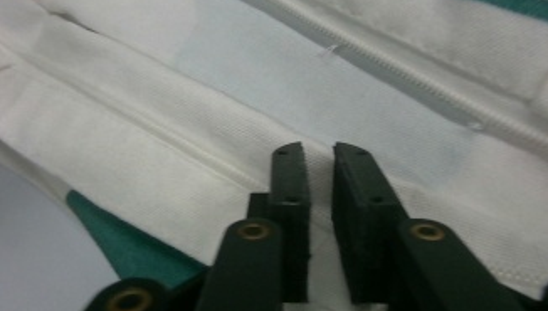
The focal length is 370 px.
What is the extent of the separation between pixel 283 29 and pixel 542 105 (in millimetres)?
87

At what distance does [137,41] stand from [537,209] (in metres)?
0.157

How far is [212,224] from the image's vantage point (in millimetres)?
106

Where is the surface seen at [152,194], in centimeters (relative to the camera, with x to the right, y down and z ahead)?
(-3.8, 1.2, 11.7)

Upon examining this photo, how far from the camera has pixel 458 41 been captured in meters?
0.111

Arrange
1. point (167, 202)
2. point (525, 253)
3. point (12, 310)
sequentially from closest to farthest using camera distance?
point (525, 253) < point (167, 202) < point (12, 310)

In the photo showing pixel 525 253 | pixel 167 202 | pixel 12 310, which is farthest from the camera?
pixel 12 310

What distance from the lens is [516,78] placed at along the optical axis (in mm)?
100

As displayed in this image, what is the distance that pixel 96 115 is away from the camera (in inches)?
5.56

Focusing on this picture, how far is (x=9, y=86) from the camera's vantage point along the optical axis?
0.527ft

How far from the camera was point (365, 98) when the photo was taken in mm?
122

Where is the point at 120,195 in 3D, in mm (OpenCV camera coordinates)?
(-49, 13, 120)

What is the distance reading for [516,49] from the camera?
113 millimetres

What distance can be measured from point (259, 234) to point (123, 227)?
7.6cm

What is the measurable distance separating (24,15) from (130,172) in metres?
0.109

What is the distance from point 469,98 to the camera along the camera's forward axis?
104 millimetres

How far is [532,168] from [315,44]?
0.259ft

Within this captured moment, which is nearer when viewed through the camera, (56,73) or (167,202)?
(167,202)

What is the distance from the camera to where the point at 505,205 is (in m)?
0.099

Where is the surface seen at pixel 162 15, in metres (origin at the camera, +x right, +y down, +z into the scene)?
(-0.047, -0.059, 0.156)

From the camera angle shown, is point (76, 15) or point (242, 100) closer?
point (242, 100)

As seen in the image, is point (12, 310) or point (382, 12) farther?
point (12, 310)

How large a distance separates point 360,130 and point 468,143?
3.3 centimetres
